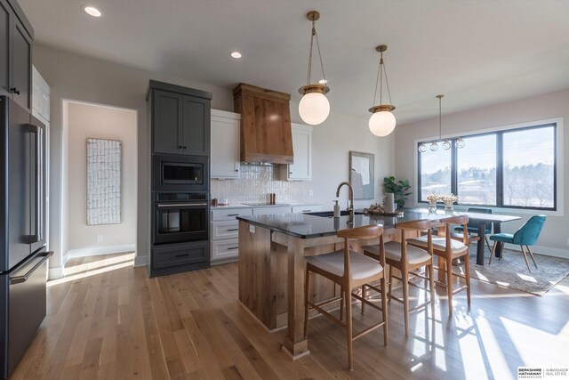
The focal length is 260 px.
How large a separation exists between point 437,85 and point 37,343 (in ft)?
19.0

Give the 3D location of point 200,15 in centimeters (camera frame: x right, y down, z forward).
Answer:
(-84, -174, 255)

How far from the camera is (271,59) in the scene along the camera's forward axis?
3.42 m

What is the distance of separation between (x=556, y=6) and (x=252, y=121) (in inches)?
144

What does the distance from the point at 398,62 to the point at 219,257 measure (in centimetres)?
377

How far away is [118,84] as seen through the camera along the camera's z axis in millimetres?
3635

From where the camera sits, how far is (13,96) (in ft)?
5.97

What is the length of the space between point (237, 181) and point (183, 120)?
1.43m

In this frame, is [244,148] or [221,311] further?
[244,148]

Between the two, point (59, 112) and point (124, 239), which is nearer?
point (59, 112)

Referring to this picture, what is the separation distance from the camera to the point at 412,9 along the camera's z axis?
2.42 m

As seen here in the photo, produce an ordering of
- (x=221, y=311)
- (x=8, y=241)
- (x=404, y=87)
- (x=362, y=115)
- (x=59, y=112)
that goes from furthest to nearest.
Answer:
(x=362, y=115) → (x=404, y=87) → (x=59, y=112) → (x=221, y=311) → (x=8, y=241)

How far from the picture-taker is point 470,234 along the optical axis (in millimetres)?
4355

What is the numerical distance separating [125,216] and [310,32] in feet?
14.0

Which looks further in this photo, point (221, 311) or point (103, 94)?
point (103, 94)

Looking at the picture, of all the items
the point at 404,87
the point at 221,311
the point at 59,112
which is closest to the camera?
the point at 221,311

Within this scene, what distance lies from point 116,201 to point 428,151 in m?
6.93

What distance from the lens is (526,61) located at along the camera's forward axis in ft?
11.2

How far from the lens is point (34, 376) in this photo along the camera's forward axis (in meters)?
1.58

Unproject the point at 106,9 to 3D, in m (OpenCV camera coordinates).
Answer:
(-1.73, -1.75, 2.47)

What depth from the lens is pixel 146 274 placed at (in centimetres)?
345

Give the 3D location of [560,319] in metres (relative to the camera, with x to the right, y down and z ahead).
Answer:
(2.48, 1.17, 2.29)

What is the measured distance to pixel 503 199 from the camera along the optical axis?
516 cm
